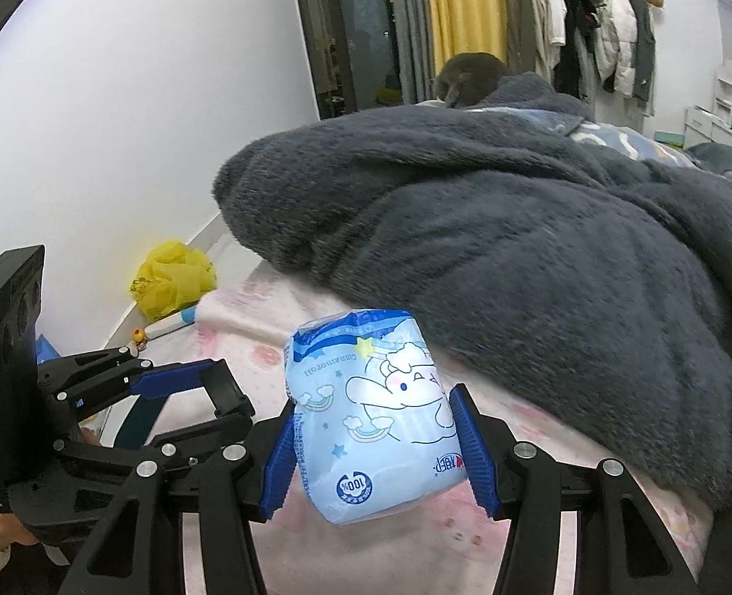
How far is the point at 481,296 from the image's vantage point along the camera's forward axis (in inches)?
7.32

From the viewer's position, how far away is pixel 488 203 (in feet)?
0.70

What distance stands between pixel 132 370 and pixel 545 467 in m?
0.20

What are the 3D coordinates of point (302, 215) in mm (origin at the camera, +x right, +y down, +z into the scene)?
(-50, -64, 239)

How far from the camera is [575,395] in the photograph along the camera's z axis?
14.7 cm

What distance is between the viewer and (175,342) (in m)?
0.91

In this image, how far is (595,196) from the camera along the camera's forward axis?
204 millimetres

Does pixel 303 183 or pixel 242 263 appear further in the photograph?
pixel 242 263

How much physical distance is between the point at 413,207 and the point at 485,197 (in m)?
0.06

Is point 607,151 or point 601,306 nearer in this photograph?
point 601,306

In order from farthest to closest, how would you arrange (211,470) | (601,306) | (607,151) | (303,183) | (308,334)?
1. (607,151)
2. (303,183)
3. (601,306)
4. (308,334)
5. (211,470)

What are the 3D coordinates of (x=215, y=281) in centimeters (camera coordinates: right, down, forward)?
(-56.6, -6.3, 108.6)

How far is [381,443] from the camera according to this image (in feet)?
0.30

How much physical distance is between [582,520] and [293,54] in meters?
2.33

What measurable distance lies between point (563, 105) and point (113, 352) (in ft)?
2.25

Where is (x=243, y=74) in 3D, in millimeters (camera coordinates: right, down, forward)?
(-654, -1175, 1253)

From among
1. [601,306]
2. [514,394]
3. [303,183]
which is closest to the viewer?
[601,306]

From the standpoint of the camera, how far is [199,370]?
0.557ft

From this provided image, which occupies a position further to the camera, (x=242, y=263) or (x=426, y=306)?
(x=242, y=263)

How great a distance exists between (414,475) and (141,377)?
0.16 m

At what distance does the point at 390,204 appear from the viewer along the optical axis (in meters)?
0.23

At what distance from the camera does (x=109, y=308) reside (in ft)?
2.78

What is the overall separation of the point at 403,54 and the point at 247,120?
0.93 meters
